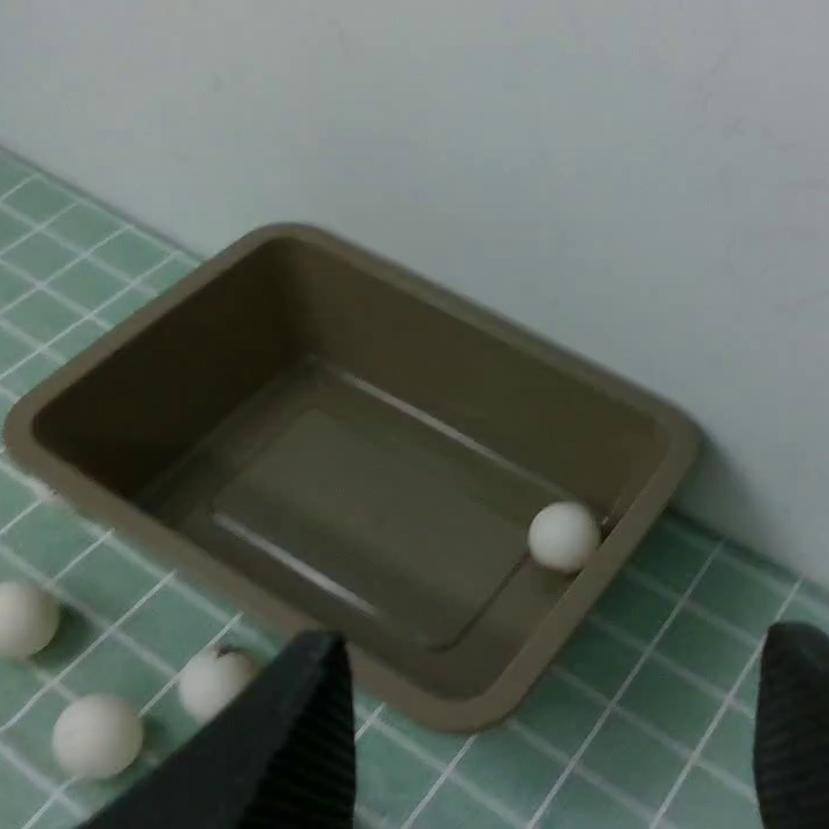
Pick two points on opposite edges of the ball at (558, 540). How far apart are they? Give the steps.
Real size ≈ 4.1 cm
Endpoints: (540, 565), (585, 506)
Size in pixels = √((585 - 540)² + (565 - 506)²) = 74 px
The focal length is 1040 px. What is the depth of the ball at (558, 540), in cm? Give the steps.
Depth = focal length × real size / size in pixels = 1040 × 4.1 / 74 = 57.6 cm
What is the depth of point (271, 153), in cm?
62.2
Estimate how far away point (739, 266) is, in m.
0.474
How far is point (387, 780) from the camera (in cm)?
51.5
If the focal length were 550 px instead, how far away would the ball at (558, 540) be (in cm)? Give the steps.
Depth = focal length × real size / size in pixels = 550 × 4.1 / 74 = 30.5 cm
